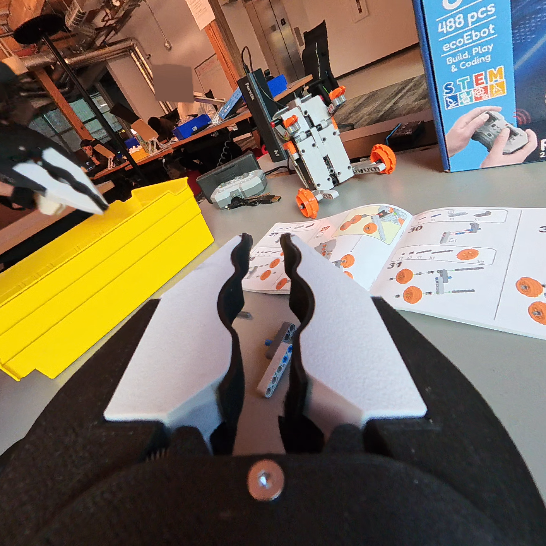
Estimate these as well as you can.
Input: Can you tell me whether the surface at x=19, y=244 or the blue kit box at x=527, y=28 is closer to the camera?
Output: The blue kit box at x=527, y=28
Input: Can you tell me whether the surface at x=249, y=317 or the open instruction booklet at x=462, y=273 is closer to the camera?
Output: The open instruction booklet at x=462, y=273
Input: Can you tell me whether the surface at x=316, y=172 or the grey beam at x=278, y=362 is closer to the camera?
Output: The grey beam at x=278, y=362
Input: Can you tell me whether the surface at x=504, y=166 or the surface at x=368, y=351 is closer to the camera?
Output: The surface at x=368, y=351
Input: Can you tell me whether the surface at x=405, y=117 or the surface at x=293, y=228 is closer to the camera?
Output: The surface at x=293, y=228
Input: Compute the norm of the vector from the blue kit box at x=527, y=28 to the surface at x=368, y=351.
Output: Approx. 30.3 cm
